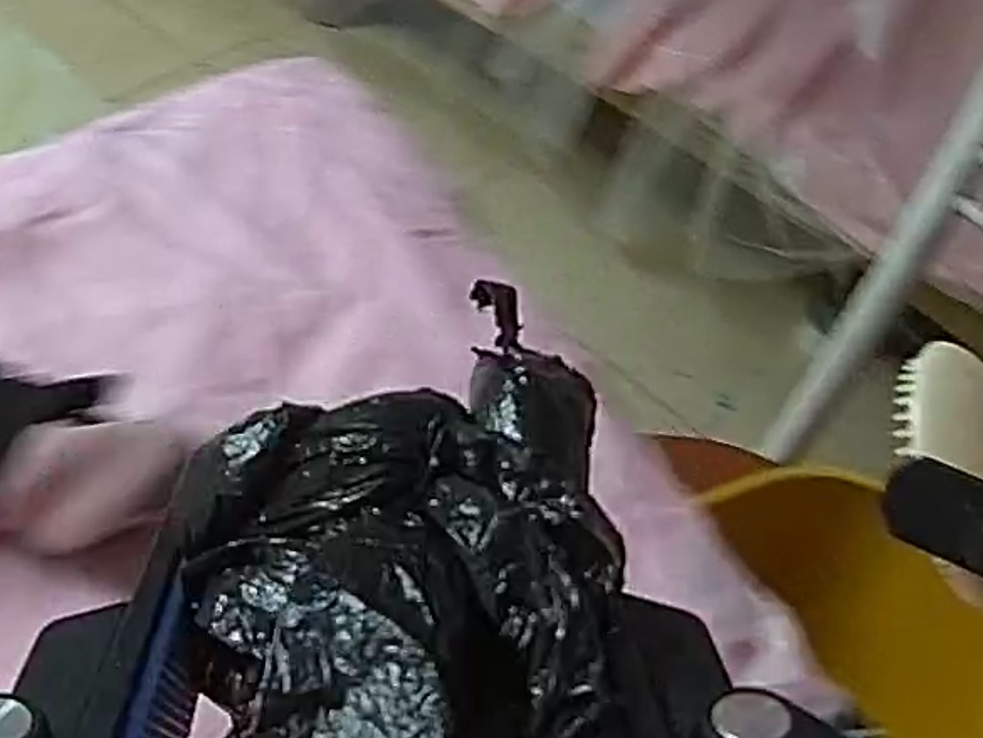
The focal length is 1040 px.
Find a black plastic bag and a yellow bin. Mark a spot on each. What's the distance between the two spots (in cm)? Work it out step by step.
Black plastic bag: at (405, 574), depth ≈ 9.3 cm
Yellow bin: at (955, 688), depth ≈ 43.0 cm
Offset in the image plane ≈ 34.3 cm
Depth offset = 43.0 - 9.3 = 33.7 cm
Distance = √(offset in the image plane² + depth offset²) = √(34.3² + 33.7²) = 48.1 cm
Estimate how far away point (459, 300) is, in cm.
32.2
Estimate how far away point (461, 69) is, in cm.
161.2
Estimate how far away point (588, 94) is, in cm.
144.5
